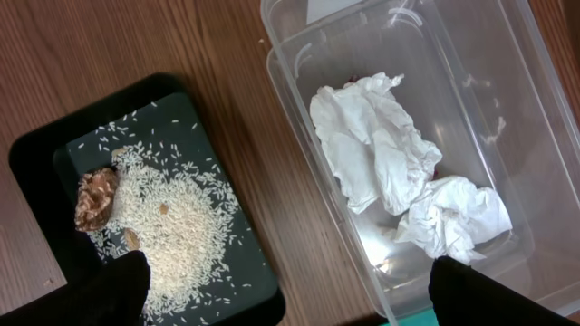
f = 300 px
fingertips—the black tray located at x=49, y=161 distance (inches)?
13.2

